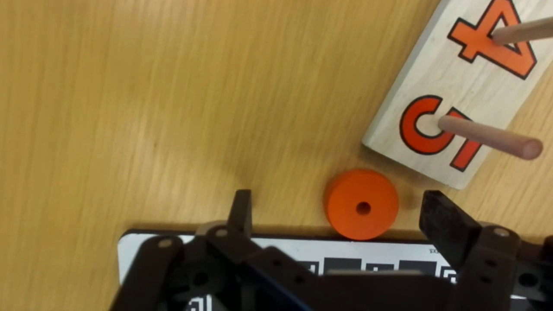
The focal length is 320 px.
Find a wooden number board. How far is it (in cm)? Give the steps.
Location: (457, 95)
Edge pixels: (414, 47), (519, 107)
Apparent size = √((519 − 414)² + (107 − 47)²) = 121 px
True size ≈ 5.5 cm
Distance = focal length × true size ÷ apparent size = 320 × 5.5 ÷ 121 = 14.5 cm
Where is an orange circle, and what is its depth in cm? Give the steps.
Location: (356, 194)
Edge pixels: (322, 204), (399, 204)
Apparent size = 399 − 322 = 77 px
True size ≈ 3.8 cm
Distance = focal length × true size ÷ apparent size = 320 × 3.8 ÷ 77 = 15.8 cm
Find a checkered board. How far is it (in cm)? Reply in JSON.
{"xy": [297, 246], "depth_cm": 16.8}
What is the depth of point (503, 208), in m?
0.168
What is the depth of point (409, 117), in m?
0.143
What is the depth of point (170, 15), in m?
0.141
